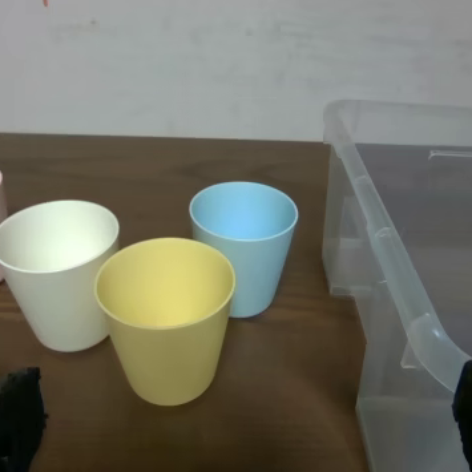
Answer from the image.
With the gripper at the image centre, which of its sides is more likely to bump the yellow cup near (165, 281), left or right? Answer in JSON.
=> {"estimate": "left"}
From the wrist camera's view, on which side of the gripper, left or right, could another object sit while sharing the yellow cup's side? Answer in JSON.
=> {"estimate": "left"}
